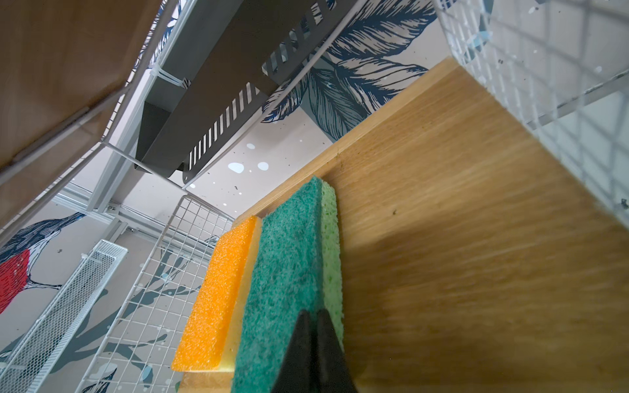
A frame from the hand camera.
(1) Which direction, right or left, do you sweep the orange sponge located at x=210, y=339 to get it farther from the gripper, as the camera sees it?
Solution: Left
(2) From the wrist camera's view, if the gripper slides right, is it moving toward or away from the orange sponge located at x=210, y=339?
Solution: Away from
